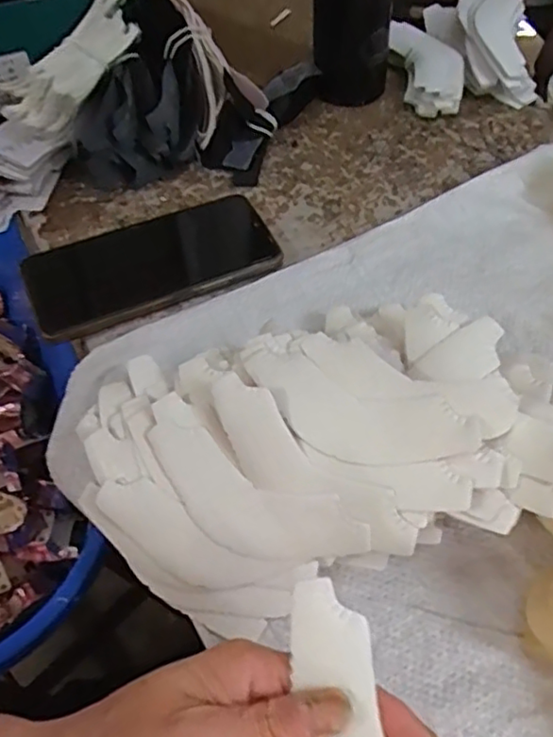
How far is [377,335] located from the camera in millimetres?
346

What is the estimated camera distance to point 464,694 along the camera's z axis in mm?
273

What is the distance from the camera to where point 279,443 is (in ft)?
0.975

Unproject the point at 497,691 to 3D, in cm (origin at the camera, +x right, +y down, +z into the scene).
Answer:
(9.8, 14.2, 27.3)

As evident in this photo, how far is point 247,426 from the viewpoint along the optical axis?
0.300 m

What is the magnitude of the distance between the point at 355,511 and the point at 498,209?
10.64 inches

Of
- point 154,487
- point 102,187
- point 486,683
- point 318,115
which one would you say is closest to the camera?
point 486,683

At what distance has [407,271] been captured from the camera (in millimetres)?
412

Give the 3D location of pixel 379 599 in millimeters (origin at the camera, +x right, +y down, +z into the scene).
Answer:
(50, 110, 297)

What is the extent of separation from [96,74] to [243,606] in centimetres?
39.4

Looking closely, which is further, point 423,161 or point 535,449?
point 423,161

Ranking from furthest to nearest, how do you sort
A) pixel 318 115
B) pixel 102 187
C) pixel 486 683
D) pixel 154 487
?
1. pixel 318 115
2. pixel 102 187
3. pixel 154 487
4. pixel 486 683

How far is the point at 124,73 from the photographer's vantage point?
46.9 centimetres

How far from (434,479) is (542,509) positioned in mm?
48

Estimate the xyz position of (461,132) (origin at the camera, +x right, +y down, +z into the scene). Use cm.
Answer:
(15.8, -19.9, 50.8)

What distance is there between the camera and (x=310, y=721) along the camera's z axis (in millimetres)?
206

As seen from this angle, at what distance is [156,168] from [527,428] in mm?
340

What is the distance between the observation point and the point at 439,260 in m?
0.416

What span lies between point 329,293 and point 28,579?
1.067ft

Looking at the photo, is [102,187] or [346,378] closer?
[346,378]

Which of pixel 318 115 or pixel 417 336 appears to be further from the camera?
pixel 318 115

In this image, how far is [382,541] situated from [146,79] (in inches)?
14.72

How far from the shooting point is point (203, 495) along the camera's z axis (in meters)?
0.306
